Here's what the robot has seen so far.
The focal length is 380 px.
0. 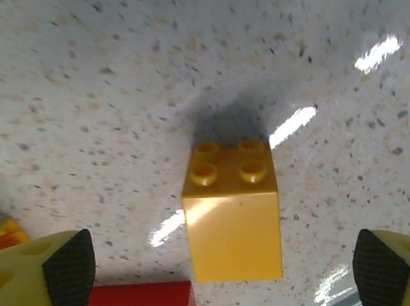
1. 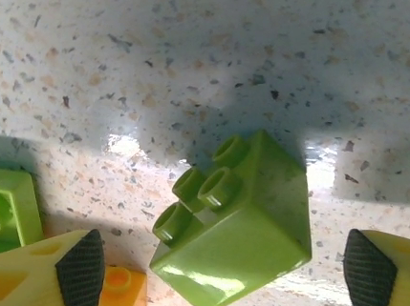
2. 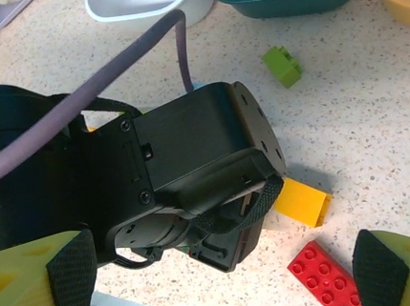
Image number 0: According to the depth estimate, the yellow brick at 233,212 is 0.12 m from the camera.
